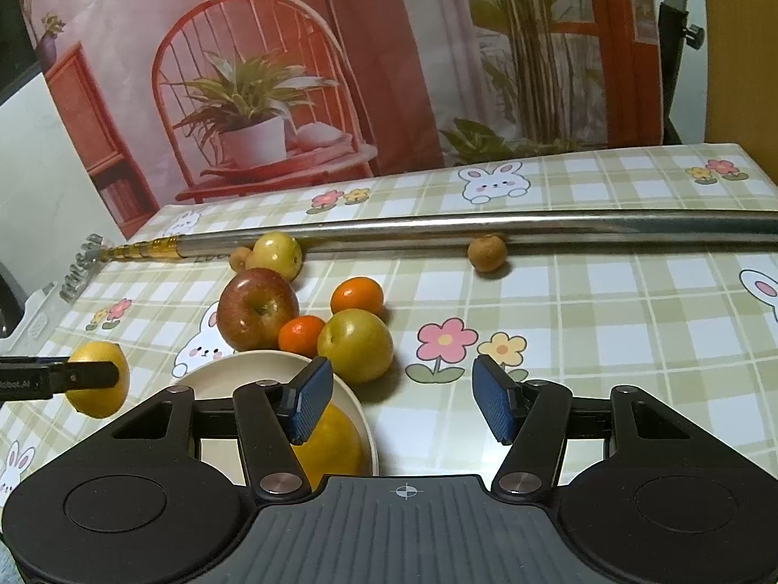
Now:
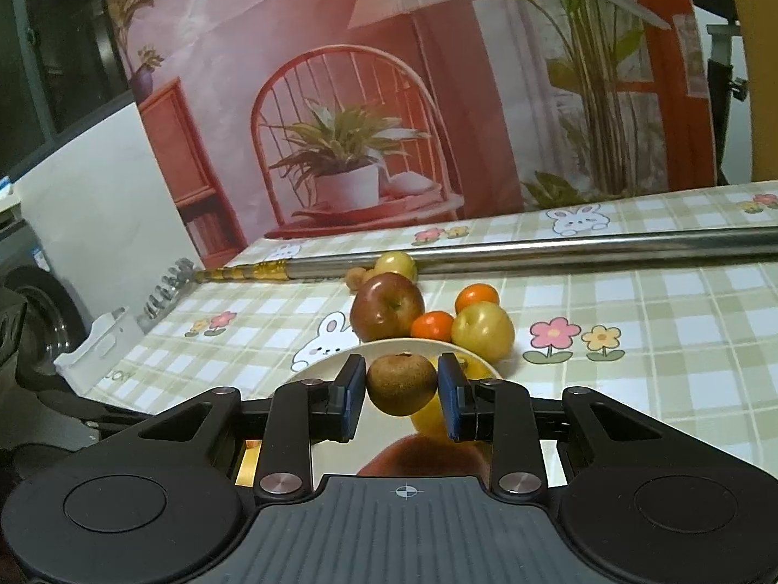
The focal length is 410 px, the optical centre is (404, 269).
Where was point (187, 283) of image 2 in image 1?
[94, 263]
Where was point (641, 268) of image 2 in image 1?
[561, 252]
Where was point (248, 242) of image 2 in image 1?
[159, 206]
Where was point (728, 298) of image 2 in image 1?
[667, 301]
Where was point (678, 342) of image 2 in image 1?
[597, 362]
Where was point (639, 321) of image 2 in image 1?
[552, 328]
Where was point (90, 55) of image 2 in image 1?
[16, 22]
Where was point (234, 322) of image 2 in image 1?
[129, 312]
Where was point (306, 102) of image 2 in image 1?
[206, 55]
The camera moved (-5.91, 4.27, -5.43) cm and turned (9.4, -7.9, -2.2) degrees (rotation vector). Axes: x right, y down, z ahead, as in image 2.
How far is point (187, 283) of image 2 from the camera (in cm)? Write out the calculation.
In image 1: (94, 263)
Lens distortion: too large to triangulate
Estimated depth ≈ 69.5 cm
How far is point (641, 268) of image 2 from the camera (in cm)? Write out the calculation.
In image 1: (561, 252)
Lens distortion: too large to triangulate
Estimated depth ≈ 34.3 cm
